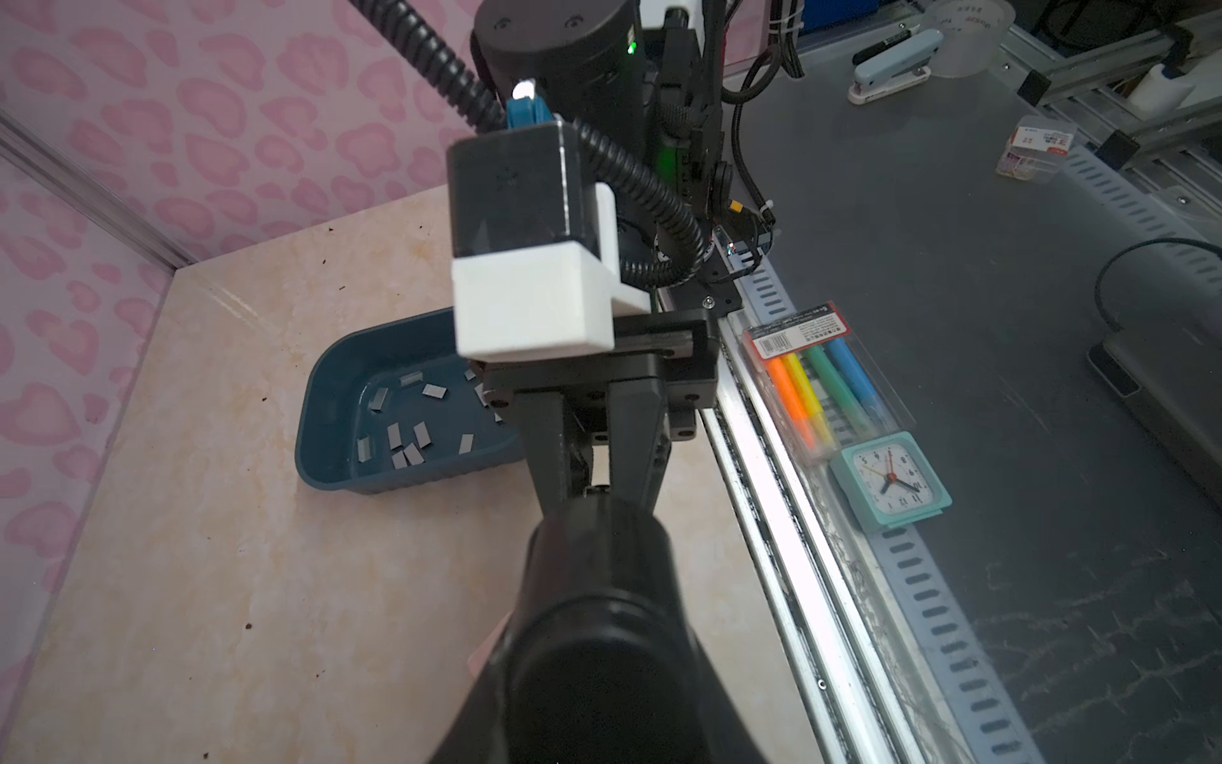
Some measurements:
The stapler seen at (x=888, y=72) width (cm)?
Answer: 5.6 centimeters
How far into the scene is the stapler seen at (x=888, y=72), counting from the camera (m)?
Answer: 0.560 meters
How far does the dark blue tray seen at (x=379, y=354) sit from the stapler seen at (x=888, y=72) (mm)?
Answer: 725 millimeters
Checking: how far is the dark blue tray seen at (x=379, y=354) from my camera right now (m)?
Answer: 0.486 meters
